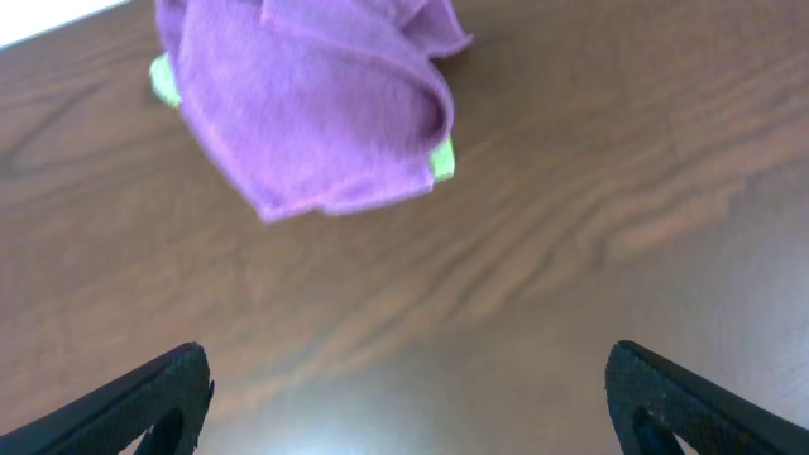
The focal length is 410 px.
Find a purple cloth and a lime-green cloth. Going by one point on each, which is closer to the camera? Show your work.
Purple cloth: pixel (312, 87), depth: about 25.1 cm
Lime-green cloth: pixel (443, 168), depth: about 30.1 cm
Comparison: 25.1 < 30.1
Closer to the camera: purple cloth
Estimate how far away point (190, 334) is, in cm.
30.1
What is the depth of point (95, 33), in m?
0.343
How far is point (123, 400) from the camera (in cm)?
6.8
